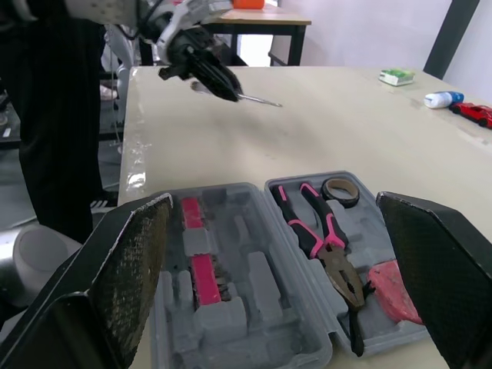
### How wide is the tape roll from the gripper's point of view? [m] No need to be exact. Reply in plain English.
The span of the tape roll from edge to edge is 0.04 m.

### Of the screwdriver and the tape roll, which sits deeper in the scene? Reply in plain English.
Between the screwdriver and the tape roll, the more distant from the lens is the screwdriver.

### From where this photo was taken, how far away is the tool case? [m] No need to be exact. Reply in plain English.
The camera is separated from the tool case by 0.23 m.

